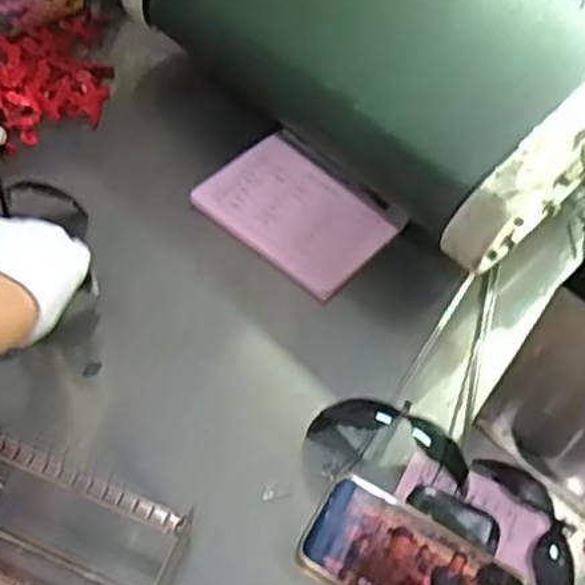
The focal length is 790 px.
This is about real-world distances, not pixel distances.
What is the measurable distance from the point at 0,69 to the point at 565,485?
2.315 ft

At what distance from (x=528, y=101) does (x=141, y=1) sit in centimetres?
41.3

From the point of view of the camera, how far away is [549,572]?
60.7 centimetres

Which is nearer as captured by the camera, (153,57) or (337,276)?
(337,276)

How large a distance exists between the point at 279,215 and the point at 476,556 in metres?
0.38

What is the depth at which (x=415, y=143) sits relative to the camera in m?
0.74

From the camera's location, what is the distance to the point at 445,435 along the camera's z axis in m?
0.68

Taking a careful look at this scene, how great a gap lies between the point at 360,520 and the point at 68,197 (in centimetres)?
42.5

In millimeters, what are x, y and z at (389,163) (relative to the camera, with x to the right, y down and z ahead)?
(90, -120, 753)

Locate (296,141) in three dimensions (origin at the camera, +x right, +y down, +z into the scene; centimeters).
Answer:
(0.4, -16.3, 87.1)

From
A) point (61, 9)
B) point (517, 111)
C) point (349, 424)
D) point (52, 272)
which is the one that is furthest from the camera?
point (61, 9)

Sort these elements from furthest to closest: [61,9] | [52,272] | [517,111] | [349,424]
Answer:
1. [61,9]
2. [517,111]
3. [349,424]
4. [52,272]

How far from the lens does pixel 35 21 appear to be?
92.1 centimetres

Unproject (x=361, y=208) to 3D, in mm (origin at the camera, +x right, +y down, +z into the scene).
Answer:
(71, -86, 823)

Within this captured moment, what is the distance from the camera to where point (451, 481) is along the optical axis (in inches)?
25.89

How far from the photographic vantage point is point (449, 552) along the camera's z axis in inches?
22.91

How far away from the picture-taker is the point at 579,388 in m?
0.69

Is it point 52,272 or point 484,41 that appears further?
point 484,41

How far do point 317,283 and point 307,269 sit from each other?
0.060 feet

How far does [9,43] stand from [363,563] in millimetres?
694

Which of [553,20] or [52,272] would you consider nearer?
[52,272]

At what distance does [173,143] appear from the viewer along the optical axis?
2.826 ft

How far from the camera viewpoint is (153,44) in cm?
99.0
